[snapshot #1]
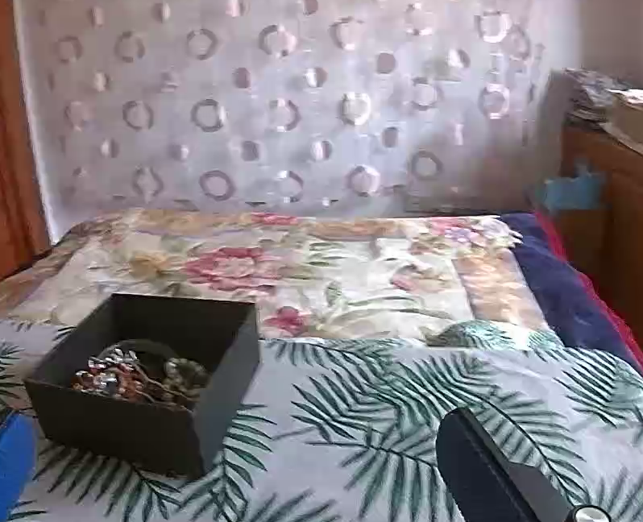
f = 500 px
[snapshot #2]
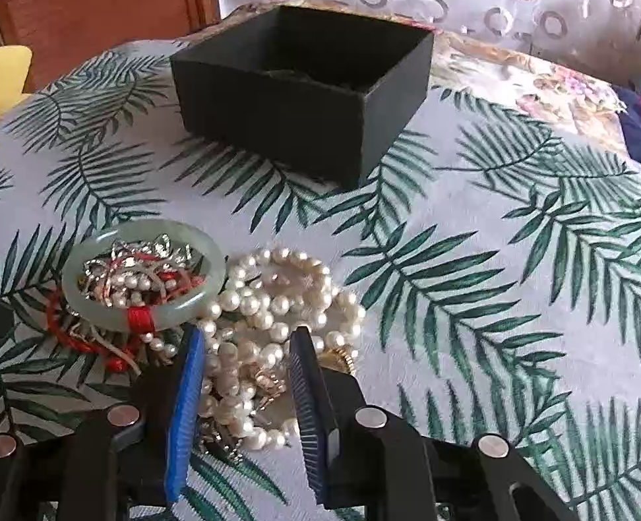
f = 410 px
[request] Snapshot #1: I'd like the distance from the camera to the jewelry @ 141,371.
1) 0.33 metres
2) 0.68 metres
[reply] 1
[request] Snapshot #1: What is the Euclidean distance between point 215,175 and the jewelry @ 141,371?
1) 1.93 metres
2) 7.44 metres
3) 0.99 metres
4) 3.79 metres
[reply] 1
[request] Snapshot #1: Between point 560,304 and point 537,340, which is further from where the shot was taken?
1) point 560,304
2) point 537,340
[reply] 1
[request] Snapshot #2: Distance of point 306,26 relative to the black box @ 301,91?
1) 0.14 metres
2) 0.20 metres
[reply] 1
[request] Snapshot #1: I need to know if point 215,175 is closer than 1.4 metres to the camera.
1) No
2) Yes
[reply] 1
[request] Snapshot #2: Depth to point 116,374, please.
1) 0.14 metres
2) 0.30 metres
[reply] 1
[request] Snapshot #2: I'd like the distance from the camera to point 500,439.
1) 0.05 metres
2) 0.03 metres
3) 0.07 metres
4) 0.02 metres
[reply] 3
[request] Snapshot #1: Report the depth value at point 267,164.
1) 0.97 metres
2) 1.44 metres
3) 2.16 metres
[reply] 3
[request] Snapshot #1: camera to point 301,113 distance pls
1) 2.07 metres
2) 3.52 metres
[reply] 1
